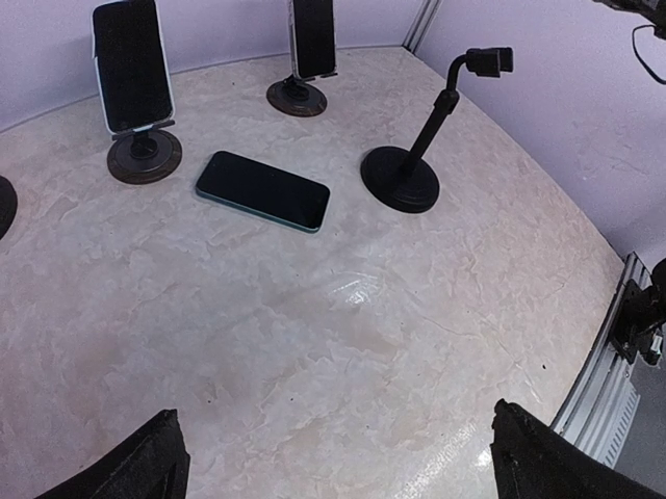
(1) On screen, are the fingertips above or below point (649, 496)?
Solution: Above.
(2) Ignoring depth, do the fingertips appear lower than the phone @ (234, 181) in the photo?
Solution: Yes.
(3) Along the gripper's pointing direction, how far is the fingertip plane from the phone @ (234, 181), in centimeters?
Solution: 32.9 cm.
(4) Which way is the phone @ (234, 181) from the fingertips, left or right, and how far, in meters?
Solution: 0.111 m to the left.
